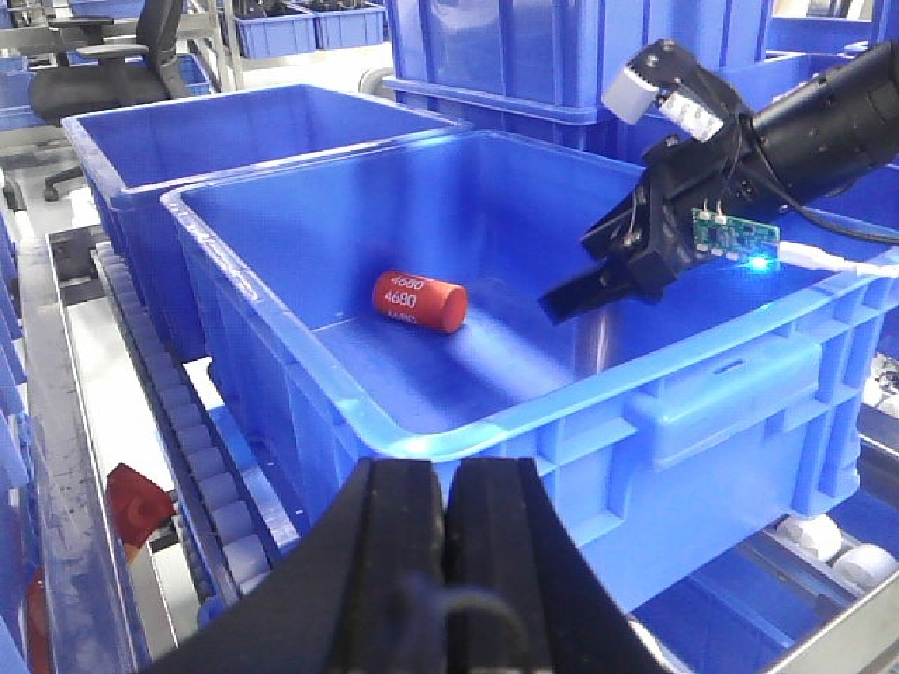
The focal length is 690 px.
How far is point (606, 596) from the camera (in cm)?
7.9
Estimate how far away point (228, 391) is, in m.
0.526
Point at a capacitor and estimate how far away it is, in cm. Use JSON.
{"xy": [420, 301], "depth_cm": 63.1}
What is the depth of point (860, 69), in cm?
35.4
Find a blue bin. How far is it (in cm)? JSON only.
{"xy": [701, 388], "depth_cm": 29.0}
